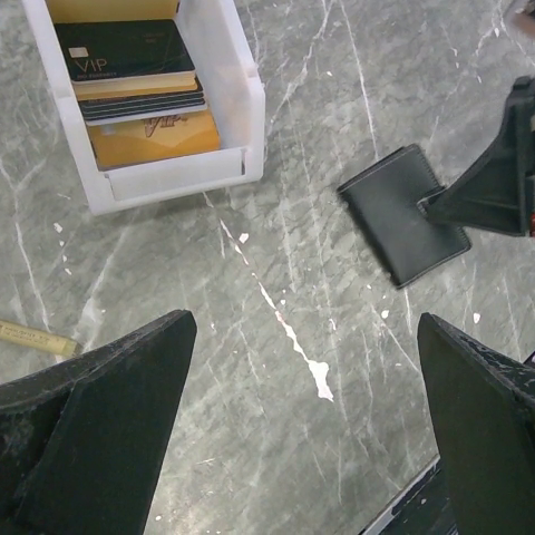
> Work out how far left or right the thin yellow stick is from the claw. A rough figure will do. Don't use digits.
left by nineteen centimetres
> distance left right from fingers to the white box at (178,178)? A rough figure will do. Don't use digits.
left by ten centimetres
> Which way to the credit cards from the tool tip, left or right?
left
> Along the line the hand is pointing, how far ahead of the fingertips does the credit cards lie? A rough figure will do. Don't use digits.
twenty-two centimetres
> Distance from the jaw tips to the white box along the approach axis? A rough figure will do. Don't use digits.
fifteen centimetres
> Say the depth of the thin yellow stick. A rough figure will do. Don't use digits.
twenty-seven centimetres
